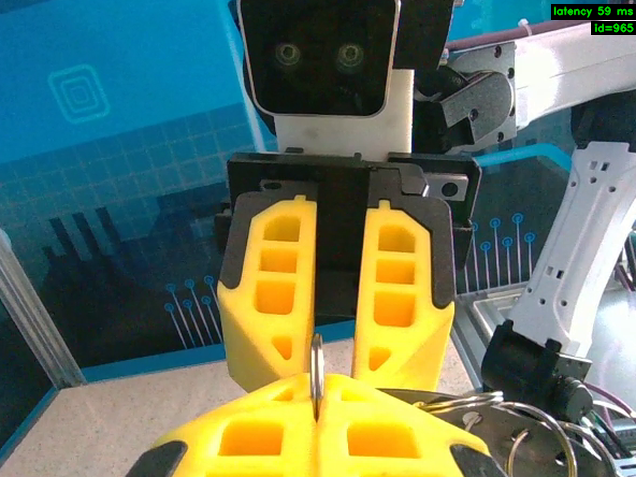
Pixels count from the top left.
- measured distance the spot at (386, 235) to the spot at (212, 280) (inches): 25.6
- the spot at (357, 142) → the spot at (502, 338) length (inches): 13.3
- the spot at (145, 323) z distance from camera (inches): 30.7
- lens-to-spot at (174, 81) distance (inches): 24.0
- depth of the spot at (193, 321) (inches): 30.5
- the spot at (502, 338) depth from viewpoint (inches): 16.3
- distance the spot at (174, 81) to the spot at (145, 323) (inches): 17.4
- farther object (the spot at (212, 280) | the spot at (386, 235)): spot at (212, 280)
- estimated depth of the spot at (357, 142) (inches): 6.1
